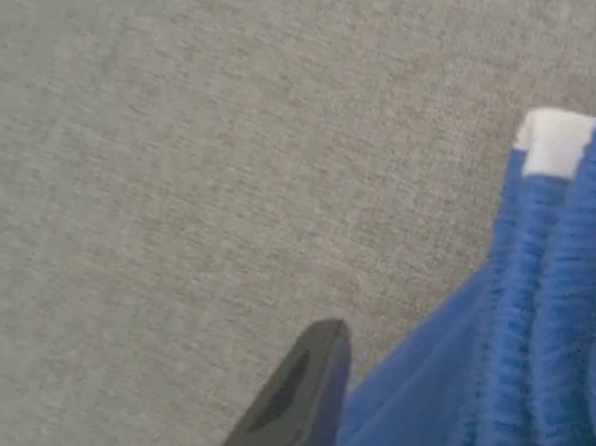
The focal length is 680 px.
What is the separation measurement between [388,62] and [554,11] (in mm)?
36

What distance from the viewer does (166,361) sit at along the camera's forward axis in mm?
152

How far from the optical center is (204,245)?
0.154 m

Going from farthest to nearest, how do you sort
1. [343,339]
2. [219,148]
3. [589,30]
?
[219,148] > [589,30] > [343,339]

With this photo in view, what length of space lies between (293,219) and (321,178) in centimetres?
1.0

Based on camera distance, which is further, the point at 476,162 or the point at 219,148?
the point at 219,148

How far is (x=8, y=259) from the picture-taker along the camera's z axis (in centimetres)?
17.4

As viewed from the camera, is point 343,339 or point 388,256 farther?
point 388,256

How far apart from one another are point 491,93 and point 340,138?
0.108 feet

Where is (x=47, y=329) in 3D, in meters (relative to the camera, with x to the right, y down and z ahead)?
(-0.055, 0.024, 0.166)

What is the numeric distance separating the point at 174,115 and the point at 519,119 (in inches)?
3.04

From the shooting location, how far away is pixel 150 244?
0.159m

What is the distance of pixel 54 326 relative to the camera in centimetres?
16.6

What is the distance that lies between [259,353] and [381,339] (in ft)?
0.086

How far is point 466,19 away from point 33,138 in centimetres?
10.5

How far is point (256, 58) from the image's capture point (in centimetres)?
15.8

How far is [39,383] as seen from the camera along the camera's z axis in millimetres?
165

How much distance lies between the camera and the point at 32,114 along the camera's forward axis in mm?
180

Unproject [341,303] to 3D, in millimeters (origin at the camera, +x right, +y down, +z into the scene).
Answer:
(9, 16, 138)

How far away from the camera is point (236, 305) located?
0.486 ft

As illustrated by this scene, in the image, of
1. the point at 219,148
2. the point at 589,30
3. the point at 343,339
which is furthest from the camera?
the point at 219,148

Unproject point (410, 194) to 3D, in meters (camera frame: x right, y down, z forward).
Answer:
(0.023, -0.006, 0.137)
